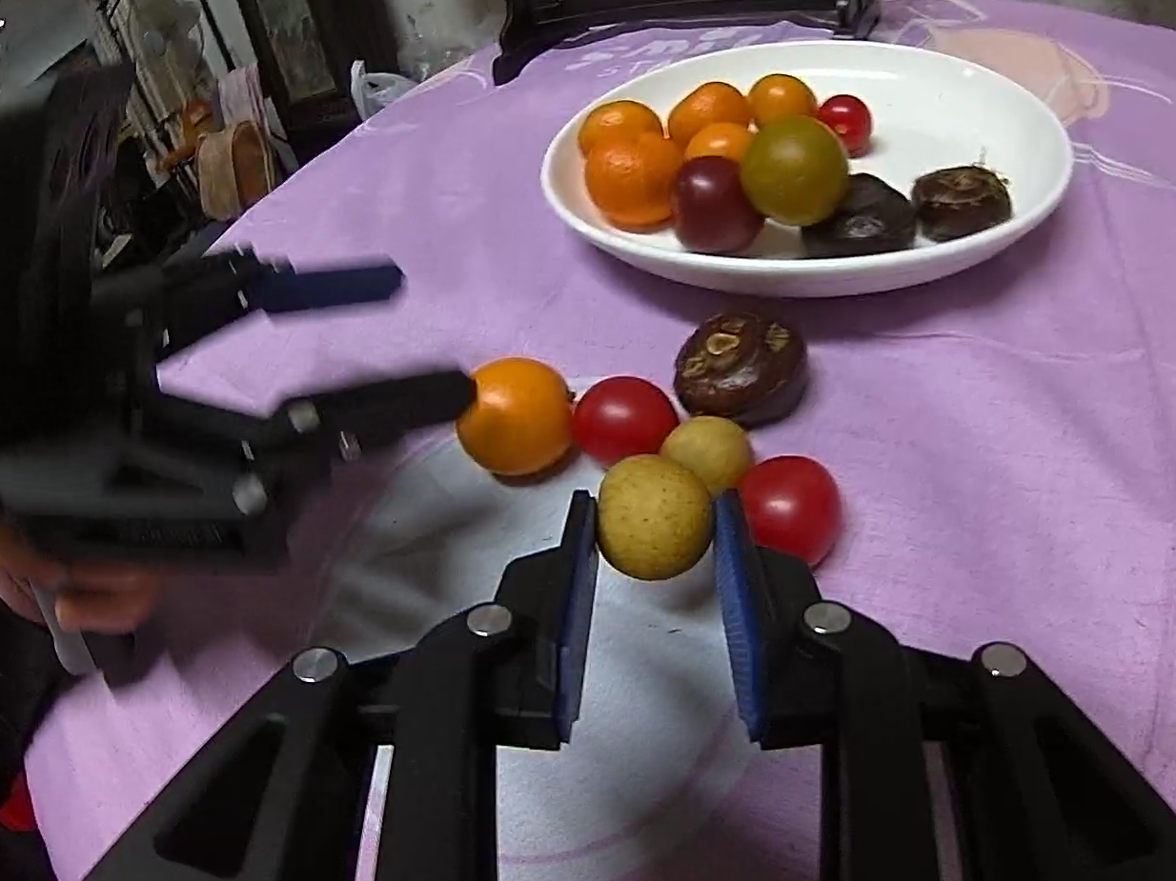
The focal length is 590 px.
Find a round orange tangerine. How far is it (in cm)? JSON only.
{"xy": [516, 415], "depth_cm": 16.4}
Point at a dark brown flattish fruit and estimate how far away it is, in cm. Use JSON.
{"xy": [741, 368], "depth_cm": 16.7}
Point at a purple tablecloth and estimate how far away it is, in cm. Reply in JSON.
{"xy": [1097, 501], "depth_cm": 12.6}
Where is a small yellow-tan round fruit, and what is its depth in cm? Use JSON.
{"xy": [654, 515], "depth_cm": 10.9}
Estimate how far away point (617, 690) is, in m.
0.129
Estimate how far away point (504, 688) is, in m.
0.067
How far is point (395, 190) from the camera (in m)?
0.364
